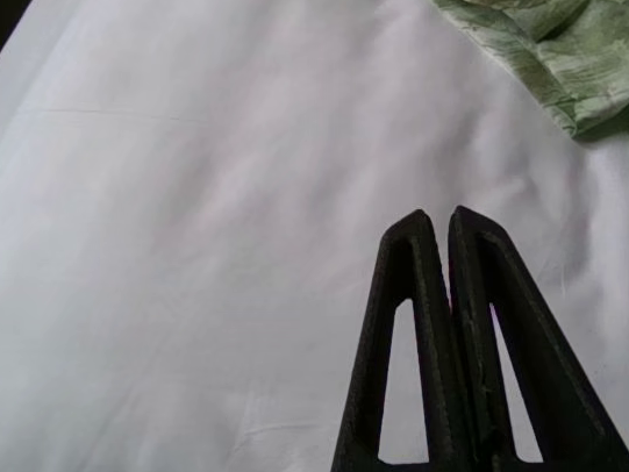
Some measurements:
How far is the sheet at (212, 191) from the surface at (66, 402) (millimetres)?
approx 118 millimetres
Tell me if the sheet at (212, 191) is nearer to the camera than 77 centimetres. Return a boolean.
true
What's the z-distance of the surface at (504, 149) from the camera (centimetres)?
Looks like 39.7 centimetres.
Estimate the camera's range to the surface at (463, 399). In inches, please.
That's 3.6 inches.
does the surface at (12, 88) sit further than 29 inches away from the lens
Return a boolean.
false
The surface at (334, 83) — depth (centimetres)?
The depth is 42.0 centimetres.
